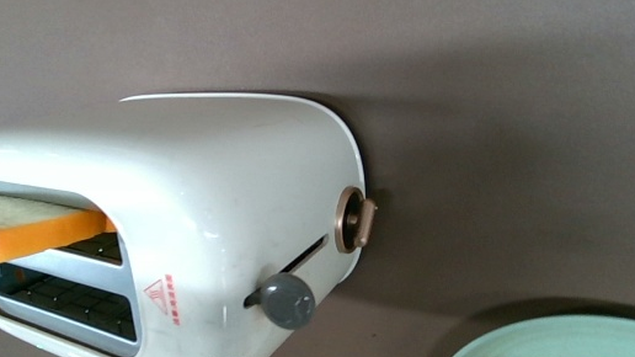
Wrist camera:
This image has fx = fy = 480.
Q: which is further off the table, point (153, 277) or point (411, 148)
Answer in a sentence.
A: It's point (153, 277).
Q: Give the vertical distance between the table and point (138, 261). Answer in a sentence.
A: It's 161 mm up.
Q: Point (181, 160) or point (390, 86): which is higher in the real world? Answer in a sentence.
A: It's point (181, 160).
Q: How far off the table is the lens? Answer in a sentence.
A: The camera is at 287 mm.
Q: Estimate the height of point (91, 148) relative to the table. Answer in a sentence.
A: Its height is 152 mm.
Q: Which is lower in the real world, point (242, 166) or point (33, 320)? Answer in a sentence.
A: Point (242, 166) is lower.
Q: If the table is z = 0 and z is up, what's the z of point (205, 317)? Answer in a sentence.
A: It's 159 mm up.
